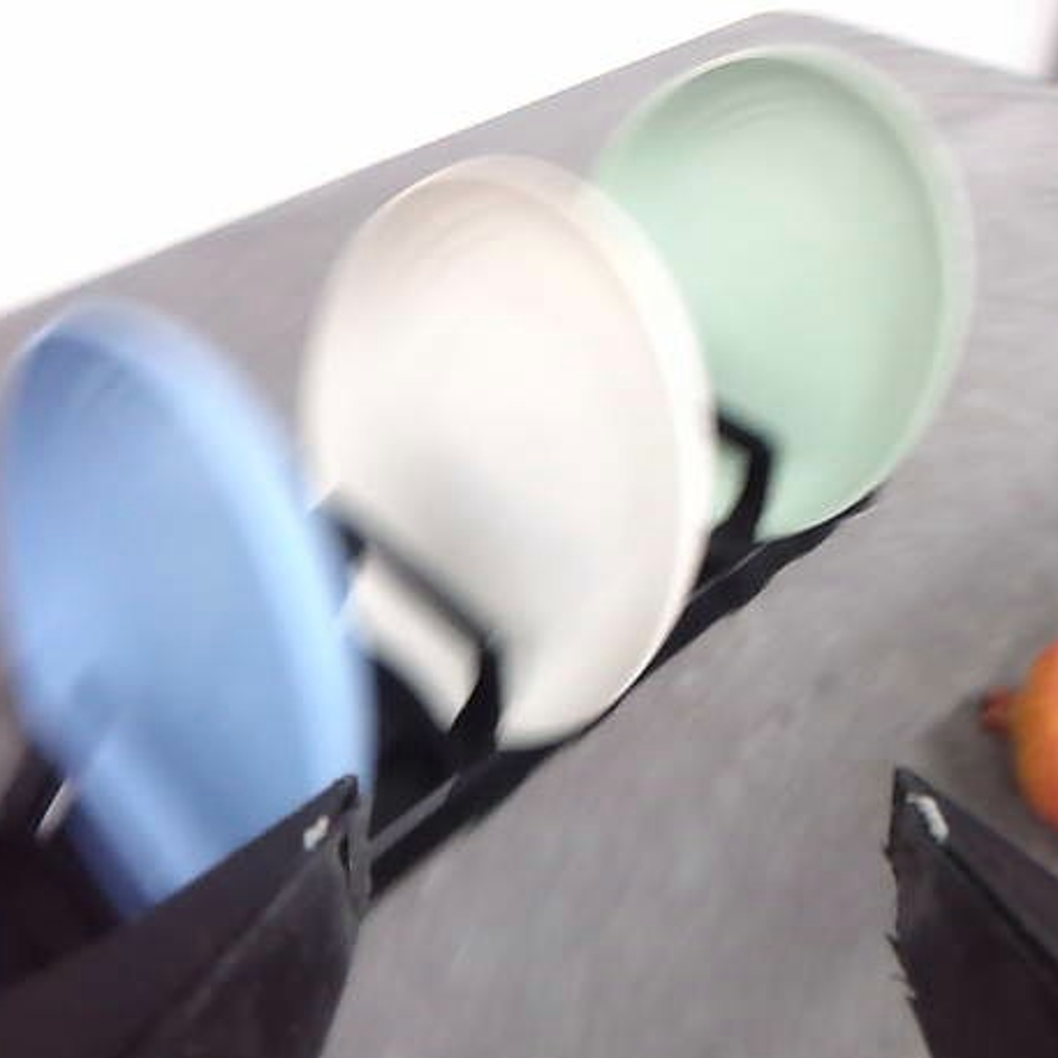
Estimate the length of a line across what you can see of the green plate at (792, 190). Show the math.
Physical size ~ 18.7 cm
Opposite edges: (720, 60), (904, 453)
Size in pixels = sqrt((904 - 720)**2 + (453 - 60)**2) = 434 px
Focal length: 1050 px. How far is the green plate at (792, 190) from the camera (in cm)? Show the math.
Depth = focal length * physical size / size in pixels = 1050 * 18.7 / 434 = 45.2 cm
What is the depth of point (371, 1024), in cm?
34.8
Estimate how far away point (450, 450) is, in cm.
42.2
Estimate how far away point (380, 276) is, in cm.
41.7
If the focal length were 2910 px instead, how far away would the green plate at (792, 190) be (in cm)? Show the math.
Depth = focal length * physical size / size in pixels = 2910 * 18.7 / 434 = 125.4 cm
